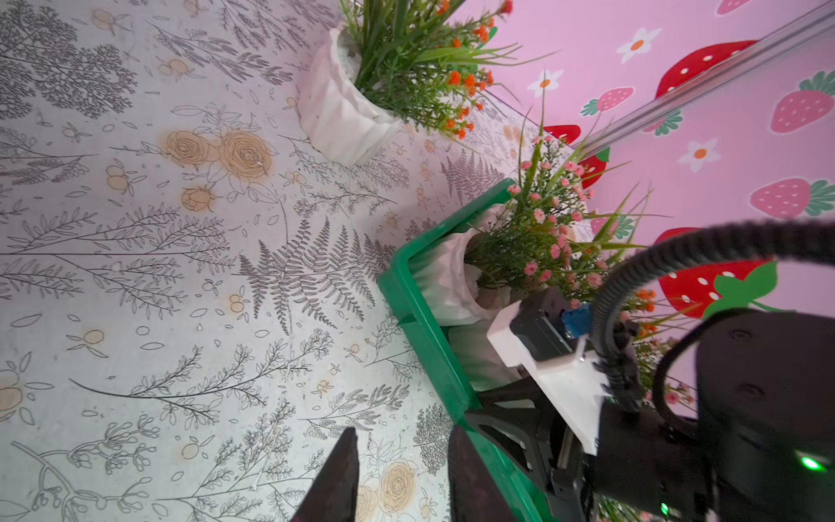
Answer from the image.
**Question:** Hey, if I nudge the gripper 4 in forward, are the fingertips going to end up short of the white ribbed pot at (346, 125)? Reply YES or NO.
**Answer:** YES

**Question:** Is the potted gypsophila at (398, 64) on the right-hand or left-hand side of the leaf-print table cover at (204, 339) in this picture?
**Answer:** right

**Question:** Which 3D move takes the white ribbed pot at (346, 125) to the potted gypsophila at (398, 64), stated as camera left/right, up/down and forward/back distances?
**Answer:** 1.9 in to the right, then 1.0 in up, then 1.5 in back

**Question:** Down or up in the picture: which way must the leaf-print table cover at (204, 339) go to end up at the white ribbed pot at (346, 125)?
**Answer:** up

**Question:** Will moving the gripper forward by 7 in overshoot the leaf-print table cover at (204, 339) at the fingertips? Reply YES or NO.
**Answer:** YES

